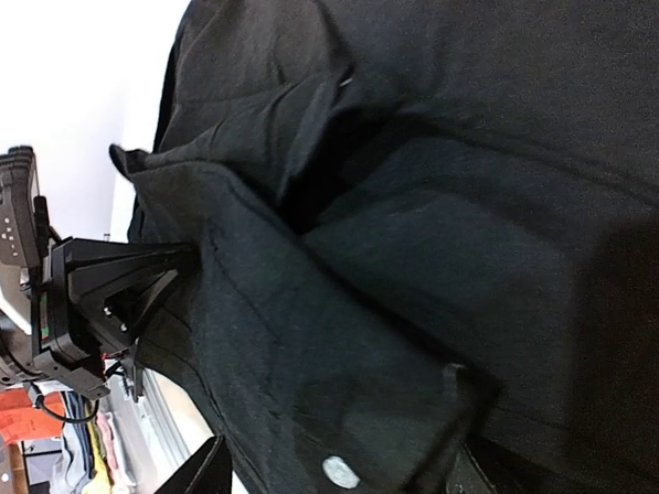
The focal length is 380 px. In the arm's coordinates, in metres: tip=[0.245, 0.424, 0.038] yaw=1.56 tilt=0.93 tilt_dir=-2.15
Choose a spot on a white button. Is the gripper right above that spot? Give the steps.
White button: at (336, 468)
Spot straight below the gripper: (368, 443)
Gap right in the image ≈ -0.014 m
Gap up in the image ≈ -0.014 m
Image right, in the arm's axes = (cos(yaw), sin(yaw)) = (cos(1.56), sin(1.56)) = (0.011, 1.000)
Image up, in the arm's axes = (-sin(yaw), cos(yaw)) = (-1.000, 0.011)
Move = gap right * image right + gap up * image up = -0.014 * (0.011, 1.000) + (-0.014) * (-1.000, 0.011) = (0.014, -0.014) m
New position = tip + move = (0.245, 0.424) + (0.014, -0.014) = (0.259, 0.410) m
Distance to move = sqrt(0.014^2 + (-0.014)^2) = 0.01980 m
Lined up (within 0.02 m)? 0.01980 < 0.02, so yes
